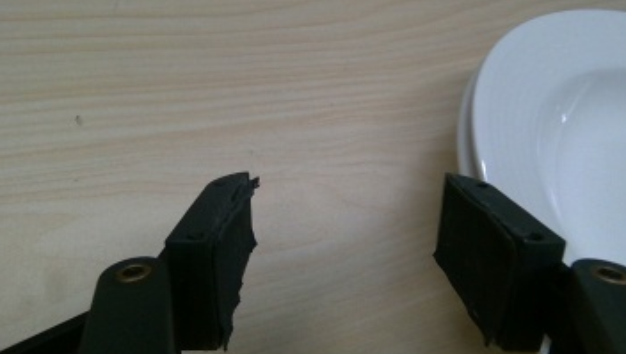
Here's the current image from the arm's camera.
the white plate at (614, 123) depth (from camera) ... 18.5 cm.
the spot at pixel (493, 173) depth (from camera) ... 12.4 cm.
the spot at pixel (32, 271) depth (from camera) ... 12.3 cm.
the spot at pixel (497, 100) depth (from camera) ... 14.2 cm.
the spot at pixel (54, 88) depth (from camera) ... 16.5 cm.
